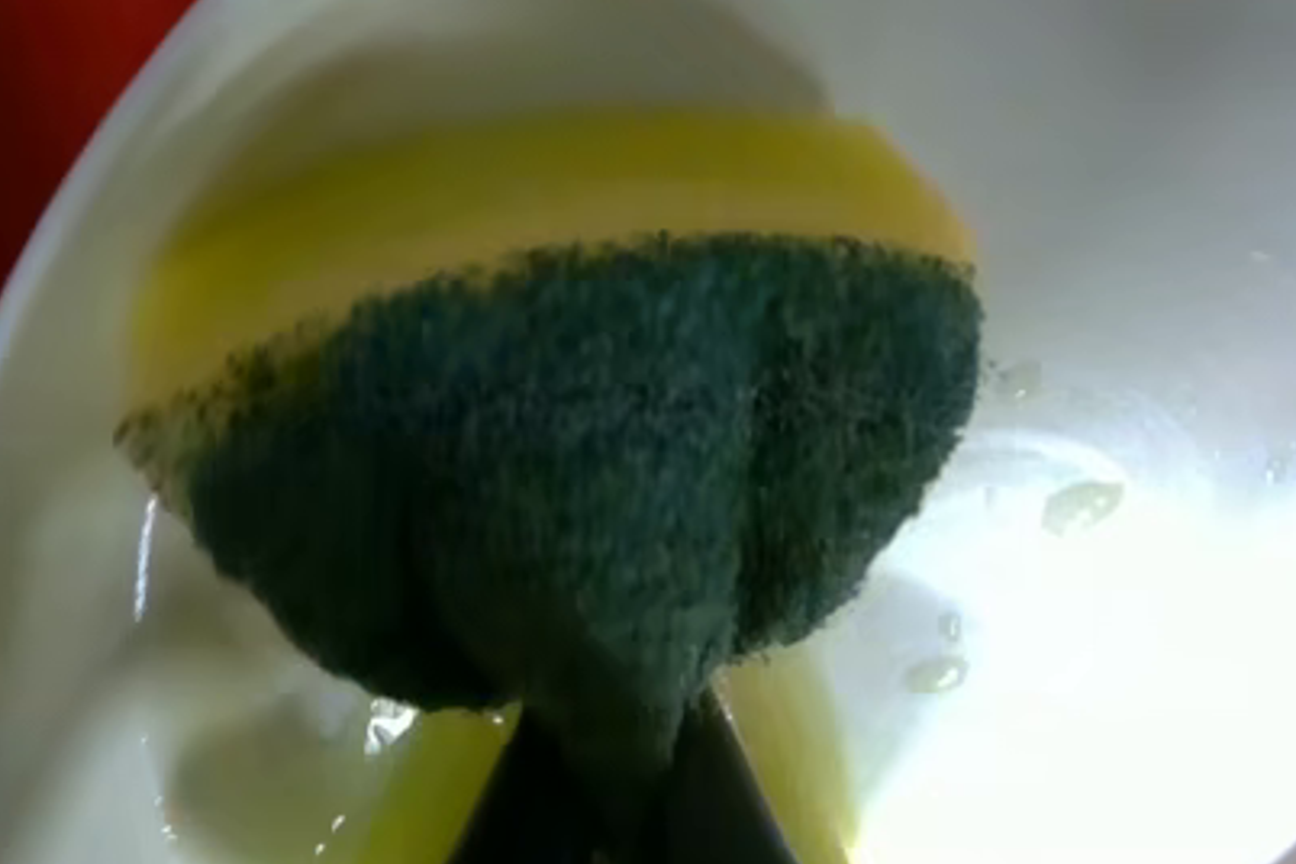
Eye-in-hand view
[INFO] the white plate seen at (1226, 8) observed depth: 3.6 in
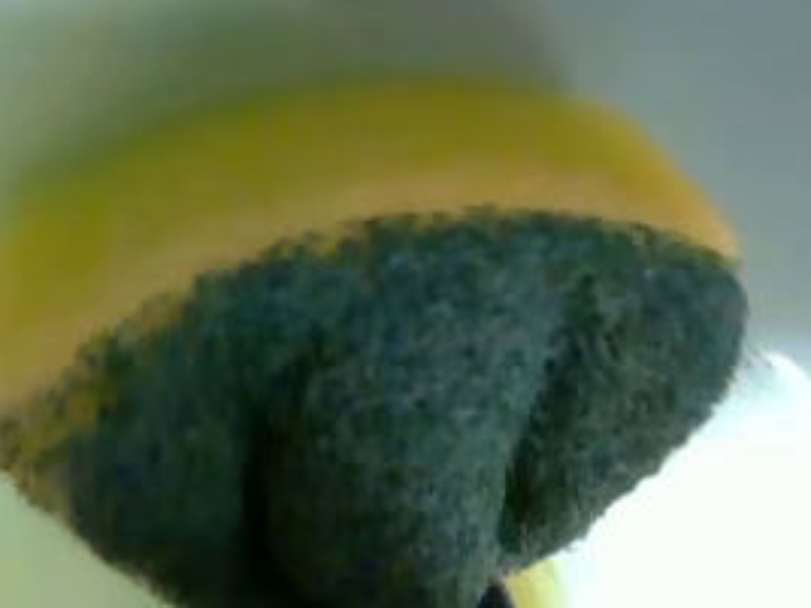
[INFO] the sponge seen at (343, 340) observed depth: 3.0 in
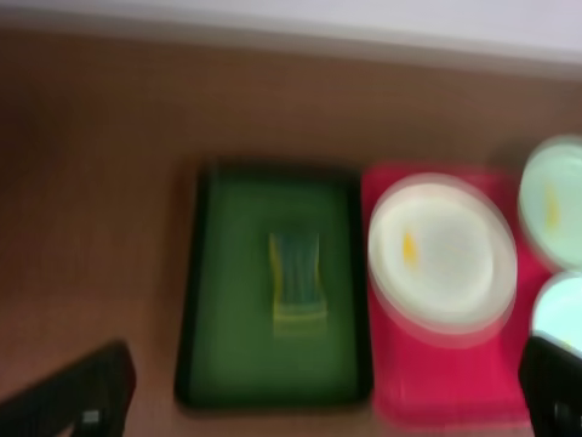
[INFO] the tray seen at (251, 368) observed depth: 15.9 in
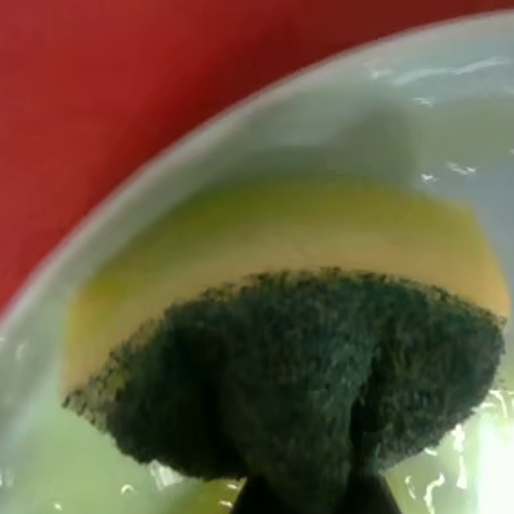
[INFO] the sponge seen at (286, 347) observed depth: 2.8 in
